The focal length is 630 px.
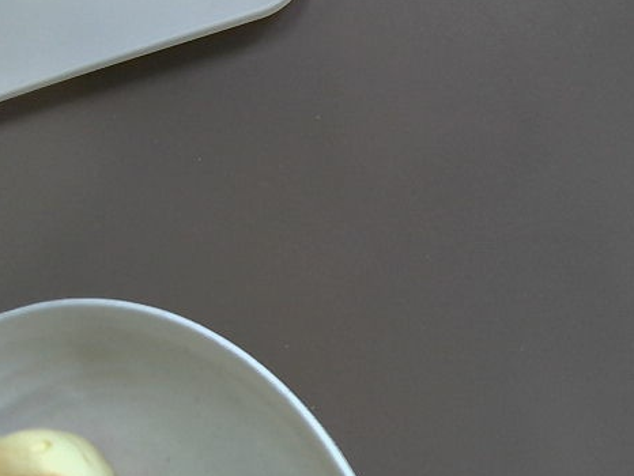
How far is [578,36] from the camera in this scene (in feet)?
0.97

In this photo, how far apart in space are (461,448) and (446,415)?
0.052 ft

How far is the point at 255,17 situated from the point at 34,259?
0.18 m

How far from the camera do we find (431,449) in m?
0.29

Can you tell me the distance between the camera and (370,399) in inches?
11.78

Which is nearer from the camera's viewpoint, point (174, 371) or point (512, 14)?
point (174, 371)

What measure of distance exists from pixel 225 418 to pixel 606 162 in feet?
0.67

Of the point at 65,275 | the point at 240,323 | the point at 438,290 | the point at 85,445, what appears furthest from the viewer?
the point at 65,275

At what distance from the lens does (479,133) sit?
0.30 metres

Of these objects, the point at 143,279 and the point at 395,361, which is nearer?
the point at 395,361

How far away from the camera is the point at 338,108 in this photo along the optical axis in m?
0.32

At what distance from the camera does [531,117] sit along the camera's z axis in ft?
0.97

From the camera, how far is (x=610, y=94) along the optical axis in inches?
11.32

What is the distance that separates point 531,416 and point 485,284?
0.207 feet

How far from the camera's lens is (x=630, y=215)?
0.910ft

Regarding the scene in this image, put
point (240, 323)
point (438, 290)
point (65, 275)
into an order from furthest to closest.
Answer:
point (65, 275)
point (240, 323)
point (438, 290)

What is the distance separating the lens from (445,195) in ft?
0.99

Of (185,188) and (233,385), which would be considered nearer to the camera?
(233,385)

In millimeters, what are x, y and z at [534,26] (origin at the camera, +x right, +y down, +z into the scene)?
(104, -102, 302)

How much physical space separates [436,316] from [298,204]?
0.295 ft

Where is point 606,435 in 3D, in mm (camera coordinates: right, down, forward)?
(127, 87, 267)

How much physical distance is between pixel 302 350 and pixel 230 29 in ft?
0.58

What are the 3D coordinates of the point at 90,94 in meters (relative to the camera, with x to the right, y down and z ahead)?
(-0.128, -0.081, 0.365)
